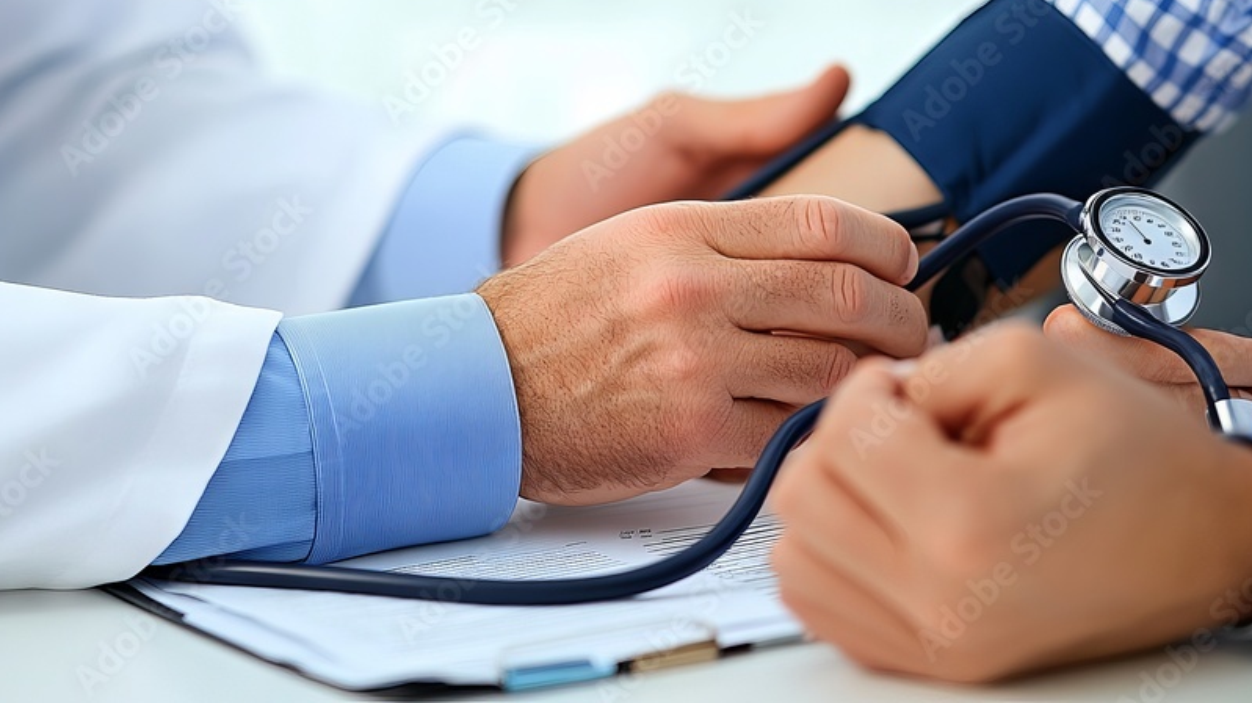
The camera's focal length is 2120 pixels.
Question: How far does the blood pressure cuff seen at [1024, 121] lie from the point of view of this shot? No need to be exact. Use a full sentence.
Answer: The distance between the lens and the blood pressure cuff seen at [1024, 121] is 93 cm.

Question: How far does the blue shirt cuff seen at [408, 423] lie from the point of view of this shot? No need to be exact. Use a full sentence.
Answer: The distance between the lens and the blue shirt cuff seen at [408, 423] is 71 cm.

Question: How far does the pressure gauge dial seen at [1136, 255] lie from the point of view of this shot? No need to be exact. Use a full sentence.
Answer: The distance between the lens and the pressure gauge dial seen at [1136, 255] is 70 cm.

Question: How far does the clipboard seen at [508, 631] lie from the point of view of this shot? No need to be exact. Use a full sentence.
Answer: The distance between the lens and the clipboard seen at [508, 631] is 62 cm.

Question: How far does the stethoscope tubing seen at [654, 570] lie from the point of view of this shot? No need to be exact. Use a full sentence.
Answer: The distance between the lens and the stethoscope tubing seen at [654, 570] is 65 cm.

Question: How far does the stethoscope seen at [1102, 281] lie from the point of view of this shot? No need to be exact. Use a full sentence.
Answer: The distance between the lens and the stethoscope seen at [1102, 281] is 70 cm.

